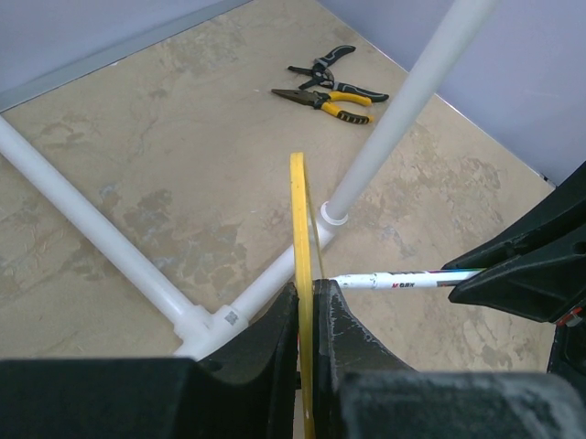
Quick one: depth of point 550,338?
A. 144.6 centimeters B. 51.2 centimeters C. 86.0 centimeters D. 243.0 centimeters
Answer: B. 51.2 centimeters
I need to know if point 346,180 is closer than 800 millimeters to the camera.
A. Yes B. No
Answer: A. Yes
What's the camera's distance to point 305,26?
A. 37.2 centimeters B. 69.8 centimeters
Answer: B. 69.8 centimeters
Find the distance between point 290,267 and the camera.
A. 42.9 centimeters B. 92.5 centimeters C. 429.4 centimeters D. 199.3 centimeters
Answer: A. 42.9 centimeters
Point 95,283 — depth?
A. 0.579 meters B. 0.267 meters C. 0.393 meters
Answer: C. 0.393 meters
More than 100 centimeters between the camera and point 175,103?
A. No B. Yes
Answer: A. No
